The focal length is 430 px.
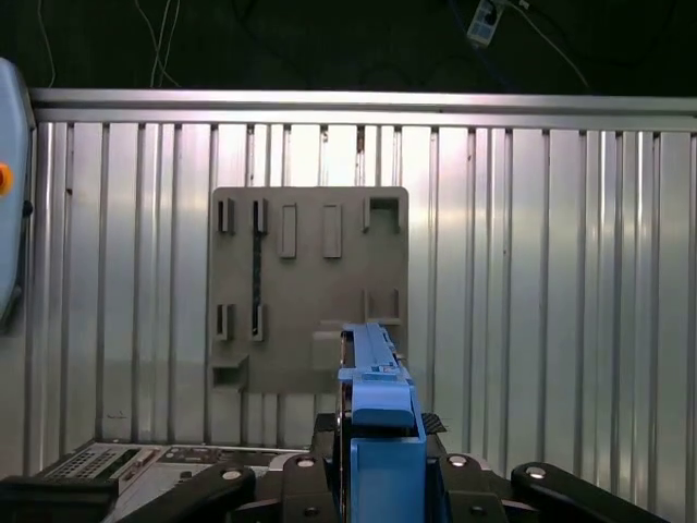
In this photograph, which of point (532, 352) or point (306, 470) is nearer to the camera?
point (306, 470)

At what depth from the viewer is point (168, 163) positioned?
0.466 m

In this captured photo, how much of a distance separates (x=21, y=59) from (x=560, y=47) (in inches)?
65.22

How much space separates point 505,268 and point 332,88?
1007 millimetres

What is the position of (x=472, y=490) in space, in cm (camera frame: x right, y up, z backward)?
(3.0, -5.3, -10.1)

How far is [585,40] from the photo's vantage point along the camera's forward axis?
1.278 meters

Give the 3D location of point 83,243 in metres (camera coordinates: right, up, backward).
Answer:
(-0.287, 0.027, -0.466)

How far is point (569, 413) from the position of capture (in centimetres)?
45.6

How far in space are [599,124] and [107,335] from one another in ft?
1.897

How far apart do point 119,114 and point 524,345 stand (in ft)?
1.656

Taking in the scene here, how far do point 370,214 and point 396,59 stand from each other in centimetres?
101.2

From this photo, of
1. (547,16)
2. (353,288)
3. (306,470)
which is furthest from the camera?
(547,16)

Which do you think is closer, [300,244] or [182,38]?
[300,244]

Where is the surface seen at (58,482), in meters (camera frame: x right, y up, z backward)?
(-0.225, -0.167, -0.333)

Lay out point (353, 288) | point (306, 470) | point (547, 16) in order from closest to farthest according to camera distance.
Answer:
point (306, 470), point (353, 288), point (547, 16)

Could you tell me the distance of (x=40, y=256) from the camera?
18.37 inches

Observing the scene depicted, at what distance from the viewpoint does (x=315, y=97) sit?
0.465 m

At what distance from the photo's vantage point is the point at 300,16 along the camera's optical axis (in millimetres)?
1295

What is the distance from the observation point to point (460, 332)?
459 millimetres

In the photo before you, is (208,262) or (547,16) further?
(547,16)

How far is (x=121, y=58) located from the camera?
1319 mm

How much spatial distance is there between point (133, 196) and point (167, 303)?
4.79 inches

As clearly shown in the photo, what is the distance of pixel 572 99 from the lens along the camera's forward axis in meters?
0.458
